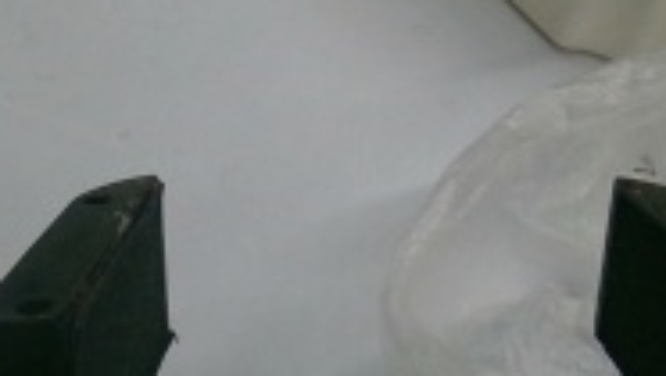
Range to the surface at (503, 363) in cm? Answer in a sentence.
Answer:
The camera is 17.4 centimetres from the surface at (503, 363).
Range to the surface at (195, 37) in cm? Answer in a sentence.
Answer:
The camera is 23.7 centimetres from the surface at (195, 37).
Range to the surface at (205, 252) in cm? Answer in a sentence.
Answer:
The camera is 18.4 centimetres from the surface at (205, 252).
Range to the surface at (26, 116) in cm? Answer in a sentence.
Answer:
The camera is 20.6 centimetres from the surface at (26, 116).
Range to the surface at (327, 334) in cm? Answer in a sentence.
Answer:
The camera is 17.4 centimetres from the surface at (327, 334).
